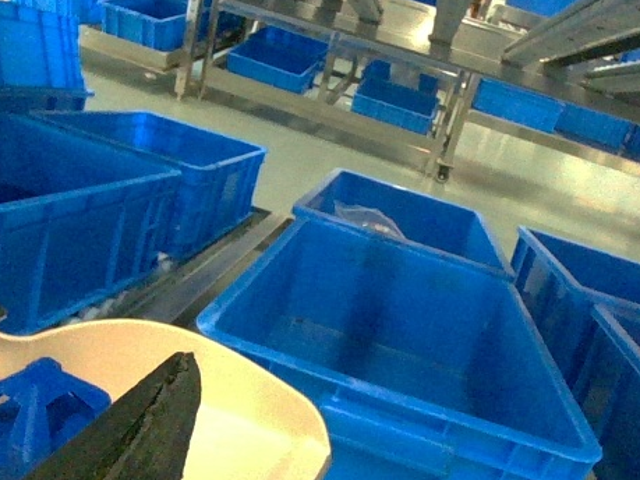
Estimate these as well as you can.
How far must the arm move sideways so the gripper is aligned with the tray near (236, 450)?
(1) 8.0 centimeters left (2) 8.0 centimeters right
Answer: 1
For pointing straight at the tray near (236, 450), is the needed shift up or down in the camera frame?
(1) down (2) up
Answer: 1
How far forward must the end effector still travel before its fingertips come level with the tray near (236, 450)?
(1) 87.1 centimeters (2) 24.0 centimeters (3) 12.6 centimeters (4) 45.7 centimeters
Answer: 3
